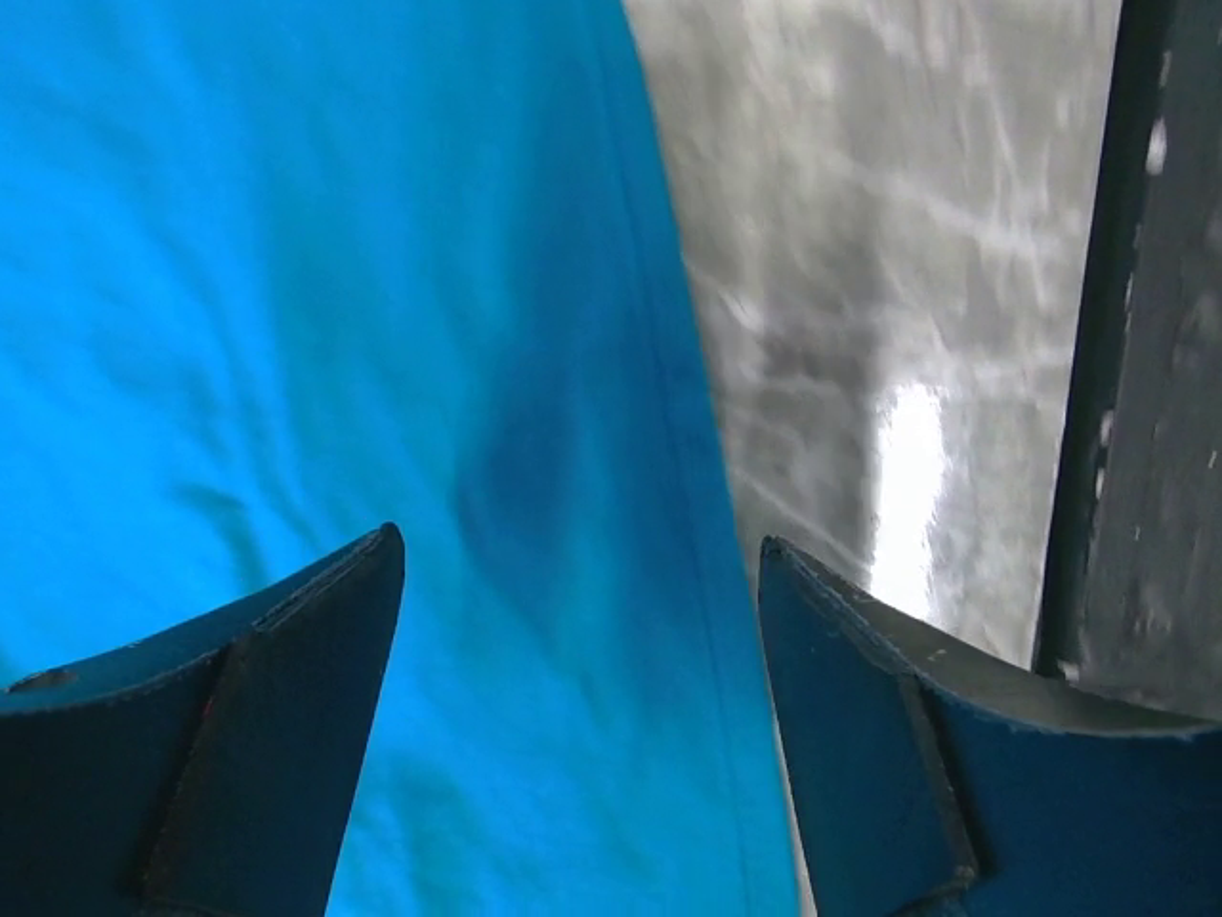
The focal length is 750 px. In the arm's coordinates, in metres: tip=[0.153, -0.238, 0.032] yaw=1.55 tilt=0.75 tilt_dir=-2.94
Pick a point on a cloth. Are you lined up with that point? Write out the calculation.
Cloth: pixel (340, 276)
Going straight down, the gripper lands at: (600, 528)
Error right in the image ≈ -0.060 m
Error up in the image ≈ 0.056 m
Image right, in the arm's axes = (cos(yaw), sin(yaw)) = (cos(1.55), sin(1.55)) = (0.021, 1.000)
Image up, in the arm's axes = (-sin(yaw), cos(yaw)) = (-1.000, 0.021)
Move = error right * image right + error up * image up = -0.060 * (0.021, 1.000) + 0.056 * (-1.000, 0.021) = (-0.057, -0.059) m
Target = tip + move = (0.153, -0.238) + (-0.057, -0.059) = (0.096, -0.297) m
Distance to move = sqrt((-0.057)^2 + (-0.059)^2) = 0.082 m
Lined up (within 0.02 m)? 0.082 >= 0.02, so no
